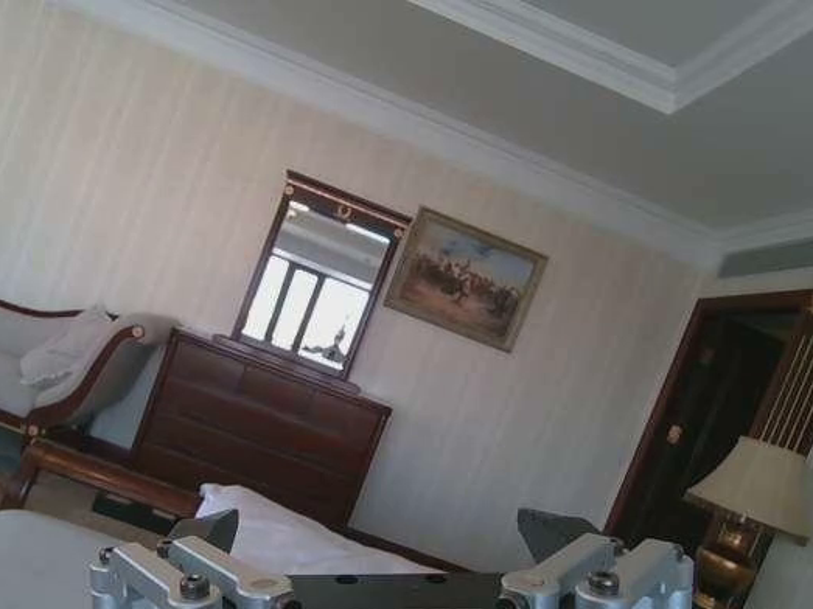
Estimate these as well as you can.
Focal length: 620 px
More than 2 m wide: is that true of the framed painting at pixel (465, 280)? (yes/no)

no

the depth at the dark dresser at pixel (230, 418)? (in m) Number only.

3.03

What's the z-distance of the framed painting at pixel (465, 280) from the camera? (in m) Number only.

3.51

